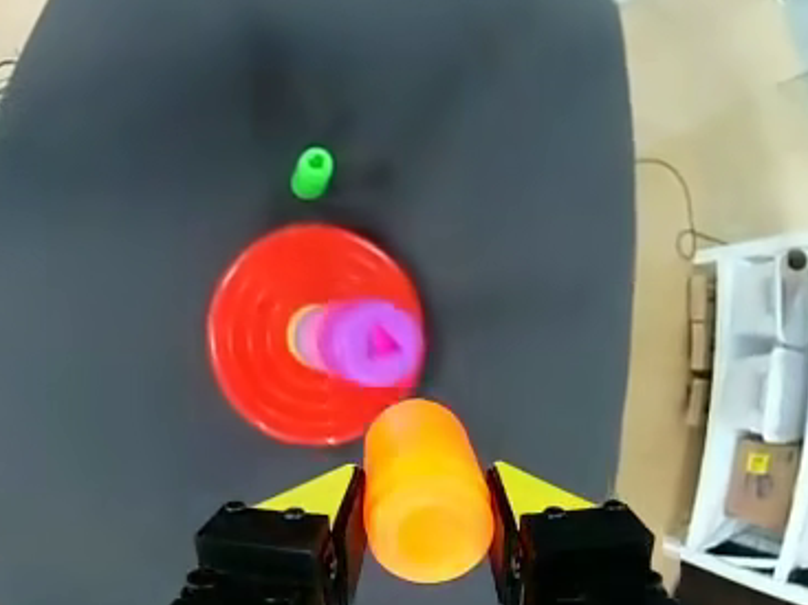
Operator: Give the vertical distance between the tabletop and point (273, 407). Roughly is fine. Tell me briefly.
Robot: It's 24 mm up.
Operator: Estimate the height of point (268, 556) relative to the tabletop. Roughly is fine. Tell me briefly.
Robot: It's 296 mm up.
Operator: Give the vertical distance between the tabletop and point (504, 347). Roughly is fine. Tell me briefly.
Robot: Its height is 0 mm.
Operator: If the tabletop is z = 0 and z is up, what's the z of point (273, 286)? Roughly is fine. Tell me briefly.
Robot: It's 24 mm up.
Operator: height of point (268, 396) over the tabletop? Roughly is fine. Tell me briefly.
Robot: Its height is 24 mm.
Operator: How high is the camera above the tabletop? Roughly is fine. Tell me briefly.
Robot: The camera is at 375 mm.
